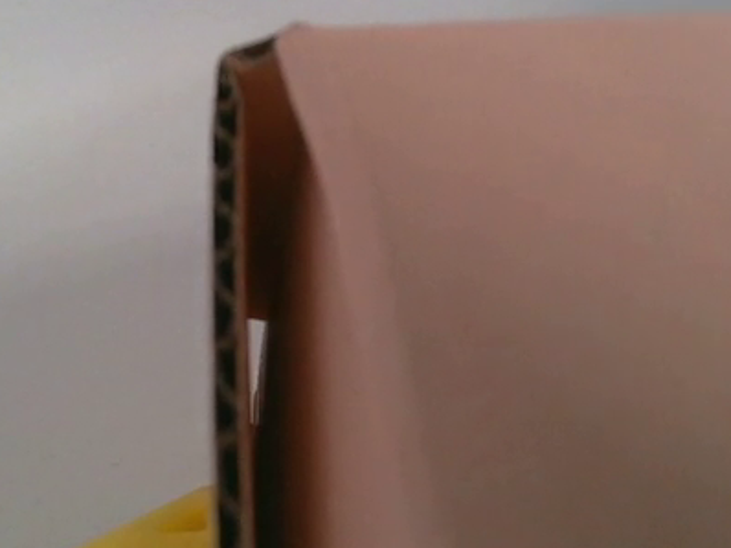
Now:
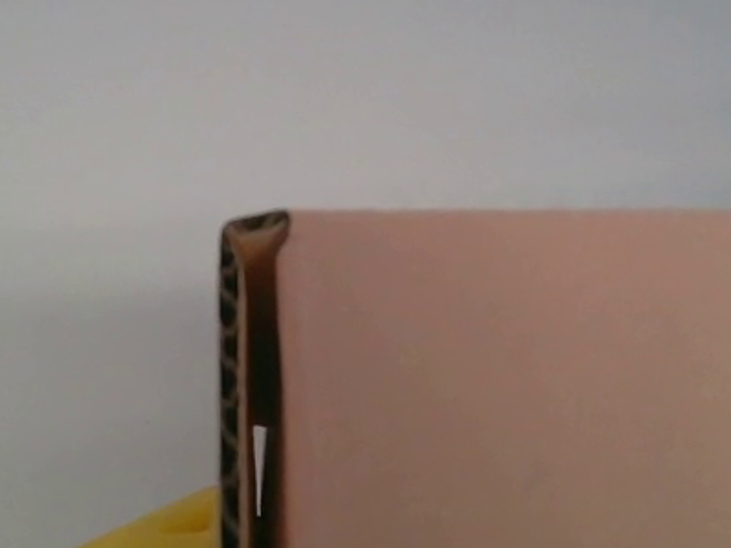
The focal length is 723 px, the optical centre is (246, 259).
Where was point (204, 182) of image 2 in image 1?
out of view
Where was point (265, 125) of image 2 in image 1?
out of view
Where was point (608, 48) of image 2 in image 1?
out of view
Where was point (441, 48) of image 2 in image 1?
out of view
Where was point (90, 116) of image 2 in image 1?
out of view
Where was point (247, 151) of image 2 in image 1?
out of view
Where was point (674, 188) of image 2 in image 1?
out of view
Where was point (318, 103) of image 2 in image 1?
out of view
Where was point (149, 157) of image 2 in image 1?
out of view
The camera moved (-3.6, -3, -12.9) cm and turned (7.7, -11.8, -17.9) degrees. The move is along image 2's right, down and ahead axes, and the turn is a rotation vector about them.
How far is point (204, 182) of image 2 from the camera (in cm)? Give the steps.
Match in image 1: out of view, so can't triangulate
Depth: about 36.3 cm
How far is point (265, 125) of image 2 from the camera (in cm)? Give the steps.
Match in image 1: out of view, so can't triangulate
Depth: about 40.0 cm
